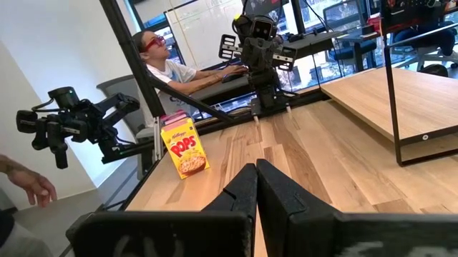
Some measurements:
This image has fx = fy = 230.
- Is the yellow cereal box near x=179, y=133 further left than the gripper is?
- yes
- Question for the scene: gripper goes 300 millimeters ahead in its facing direction — is the yellow cereal box near x=179, y=133 still beyond it?
- yes
